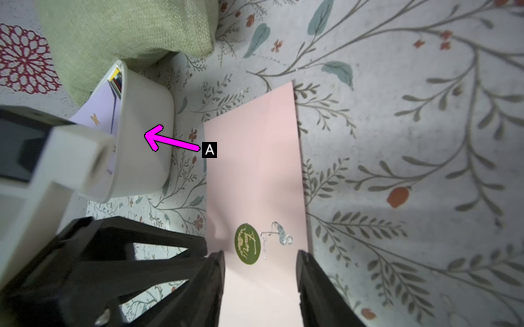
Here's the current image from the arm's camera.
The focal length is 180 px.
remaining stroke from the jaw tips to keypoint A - 137 millimetres.
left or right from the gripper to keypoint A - Left.
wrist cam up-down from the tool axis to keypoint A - Up: 17 millimetres.
